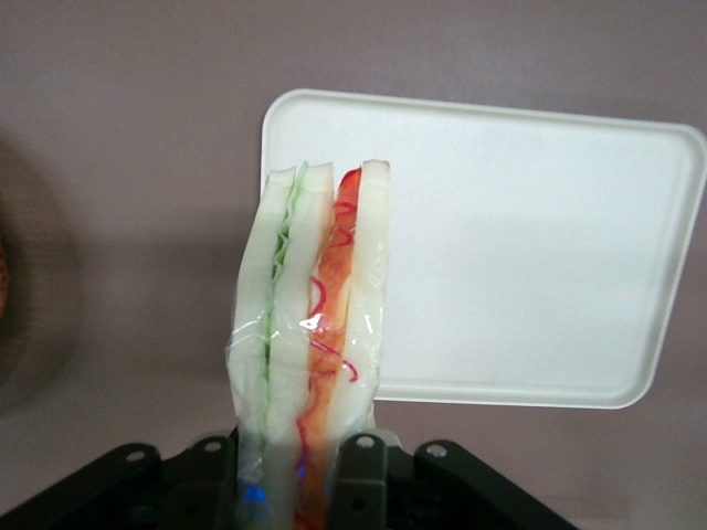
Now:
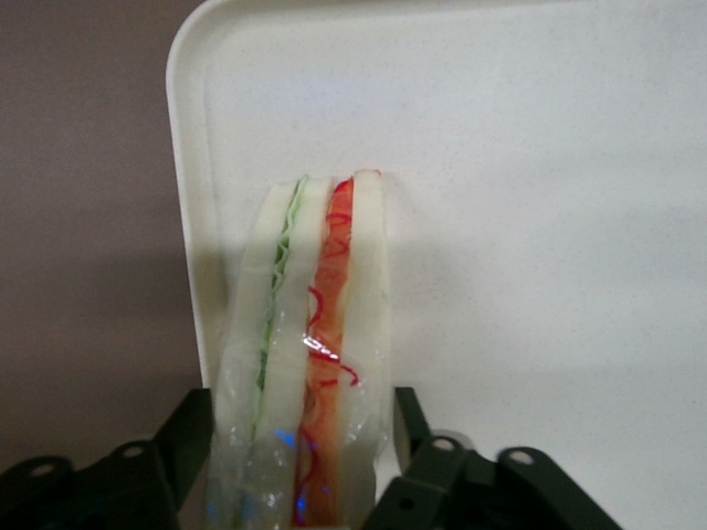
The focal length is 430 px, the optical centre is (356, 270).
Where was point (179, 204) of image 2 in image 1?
[256, 187]
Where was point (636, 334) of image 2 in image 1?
[473, 276]
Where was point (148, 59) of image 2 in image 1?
[251, 110]
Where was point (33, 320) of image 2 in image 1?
[160, 240]
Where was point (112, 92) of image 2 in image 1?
[228, 123]
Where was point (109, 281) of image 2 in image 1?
[210, 223]
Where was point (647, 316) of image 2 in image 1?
[478, 268]
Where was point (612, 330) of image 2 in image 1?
[462, 274]
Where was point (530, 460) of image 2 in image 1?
on the gripper
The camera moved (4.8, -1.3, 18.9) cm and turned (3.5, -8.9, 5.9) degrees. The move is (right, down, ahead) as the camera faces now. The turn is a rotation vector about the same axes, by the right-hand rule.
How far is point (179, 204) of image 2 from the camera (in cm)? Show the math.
Same point in image 1: (256, 187)
Lens distortion: small
Corrected for the turn = (256, 187) rotated by (-3.5, 8.9, -5.9) degrees = (319, 223)
Disparity in x = 319 - 179 = 140 px
Pixels from centre = 319 - 356 = -37 px
Depth = (focal length · move right - pixels from centre · move ahead) / disparity = (430 · 4.8 - (-37) · 18.9) / 140 = (2064 - (-699.3)) / 140 = 2763.3 / 140 = 19.7 cm
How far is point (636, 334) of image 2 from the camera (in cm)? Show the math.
Same point in image 1: (473, 276)
Lens distortion: small
Corrected for the turn = (473, 276) rotated by (-3.5, 8.9, -5.9) degrees = (550, 287)
Disparity in x = 550 - 636 = -86 px
Pixels from centre = 550 - 356 = 194 px
Depth = (focal length · move right - pixels from centre · move ahead) / disparity = (430 · 4.8 - 194 · 18.9) / (-86) = (2064 - 3666.6) / (-86) = -1602.6 / (-86) = 18.6 cm
